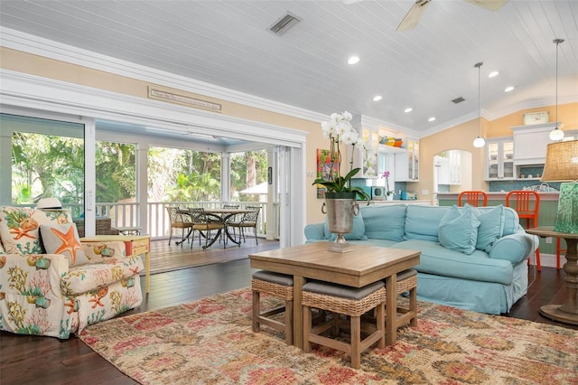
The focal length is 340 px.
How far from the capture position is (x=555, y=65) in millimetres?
6160

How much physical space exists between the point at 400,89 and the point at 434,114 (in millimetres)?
2040

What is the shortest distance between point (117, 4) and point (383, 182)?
248 inches

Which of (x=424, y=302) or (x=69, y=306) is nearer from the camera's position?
(x=69, y=306)

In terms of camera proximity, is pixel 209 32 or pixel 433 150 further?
pixel 433 150

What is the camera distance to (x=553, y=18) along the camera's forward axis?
15.1 ft

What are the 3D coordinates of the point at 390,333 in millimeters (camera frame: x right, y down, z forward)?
(678, 937, 2303)

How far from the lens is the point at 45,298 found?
2500 mm

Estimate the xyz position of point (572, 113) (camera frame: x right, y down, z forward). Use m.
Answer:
(6.21, -1.73, 7.56)

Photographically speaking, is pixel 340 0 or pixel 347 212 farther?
pixel 340 0

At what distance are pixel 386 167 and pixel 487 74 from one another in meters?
3.01

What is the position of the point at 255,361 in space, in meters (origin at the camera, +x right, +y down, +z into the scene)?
(-0.21, 1.03, 2.09)

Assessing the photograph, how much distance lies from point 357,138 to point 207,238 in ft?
16.8

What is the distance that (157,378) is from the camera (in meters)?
1.91

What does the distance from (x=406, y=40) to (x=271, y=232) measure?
501 cm

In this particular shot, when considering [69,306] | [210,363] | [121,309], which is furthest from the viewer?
[121,309]

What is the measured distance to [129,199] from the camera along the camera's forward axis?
804 cm

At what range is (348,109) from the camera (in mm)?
6438

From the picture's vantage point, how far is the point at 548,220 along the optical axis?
5.07 metres

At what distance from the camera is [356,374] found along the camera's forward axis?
1.92 meters

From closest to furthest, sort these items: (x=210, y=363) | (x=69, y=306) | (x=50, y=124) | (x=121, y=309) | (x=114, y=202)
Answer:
(x=210, y=363) → (x=69, y=306) → (x=121, y=309) → (x=50, y=124) → (x=114, y=202)

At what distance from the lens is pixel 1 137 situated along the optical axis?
10.6 ft

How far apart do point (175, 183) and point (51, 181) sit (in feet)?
18.6
